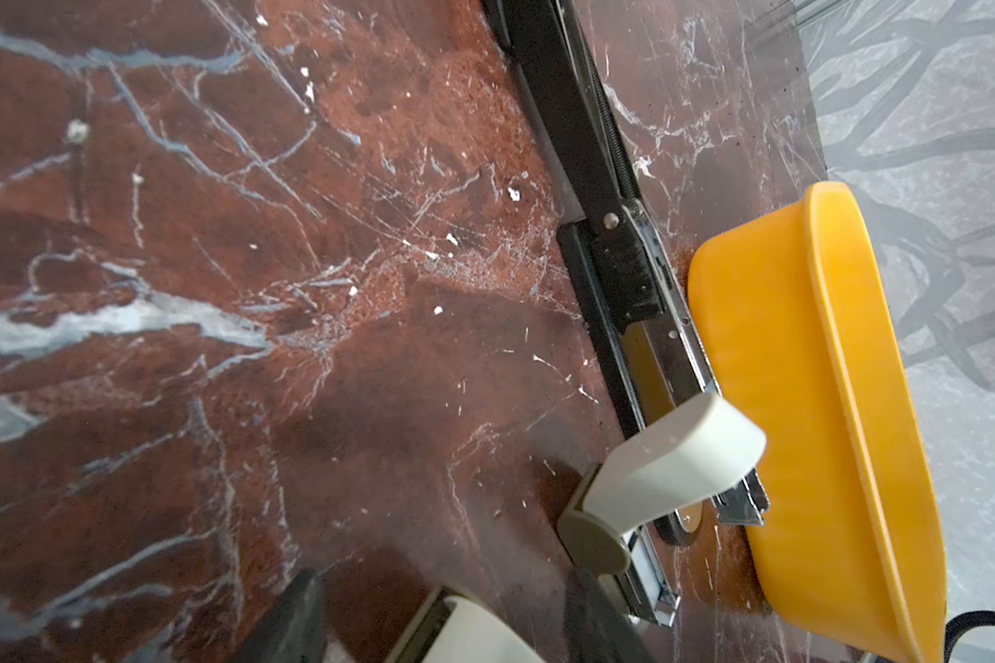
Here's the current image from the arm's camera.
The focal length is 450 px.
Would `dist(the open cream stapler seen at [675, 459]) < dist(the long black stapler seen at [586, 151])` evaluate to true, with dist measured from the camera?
yes
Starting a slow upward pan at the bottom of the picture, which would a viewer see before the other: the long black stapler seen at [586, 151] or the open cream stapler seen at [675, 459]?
the open cream stapler
